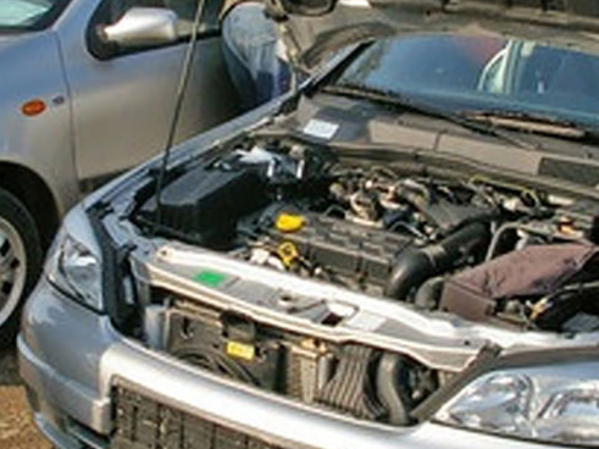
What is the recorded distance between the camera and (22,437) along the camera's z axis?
422 centimetres

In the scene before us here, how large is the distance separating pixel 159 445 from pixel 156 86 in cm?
250

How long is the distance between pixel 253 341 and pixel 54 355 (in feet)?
1.89

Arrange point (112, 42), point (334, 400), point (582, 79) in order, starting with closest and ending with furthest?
1. point (334, 400)
2. point (582, 79)
3. point (112, 42)

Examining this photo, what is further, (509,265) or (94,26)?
(94,26)

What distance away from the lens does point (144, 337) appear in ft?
10.9

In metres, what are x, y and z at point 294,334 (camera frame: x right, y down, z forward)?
(-0.01, 0.26, 3.12)

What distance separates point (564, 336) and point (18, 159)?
2.50m

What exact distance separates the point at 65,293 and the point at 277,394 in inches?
29.6

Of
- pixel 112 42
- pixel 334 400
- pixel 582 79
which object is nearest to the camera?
pixel 334 400

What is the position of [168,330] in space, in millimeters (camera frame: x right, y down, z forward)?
(-331, 267, 3302)

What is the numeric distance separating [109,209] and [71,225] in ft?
0.41

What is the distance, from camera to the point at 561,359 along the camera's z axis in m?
2.84

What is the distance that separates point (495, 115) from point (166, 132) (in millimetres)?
1833

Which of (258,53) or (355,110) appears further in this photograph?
(258,53)

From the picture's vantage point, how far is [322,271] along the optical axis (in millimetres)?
3491

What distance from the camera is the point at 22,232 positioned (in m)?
4.82

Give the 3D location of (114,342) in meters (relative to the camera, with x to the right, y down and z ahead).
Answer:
(-0.46, 0.29, 3.25)

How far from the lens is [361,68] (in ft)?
14.5

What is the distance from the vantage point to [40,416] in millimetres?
3530

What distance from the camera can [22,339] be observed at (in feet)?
11.7

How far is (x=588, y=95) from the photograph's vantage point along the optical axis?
404 centimetres

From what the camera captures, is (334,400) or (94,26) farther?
(94,26)
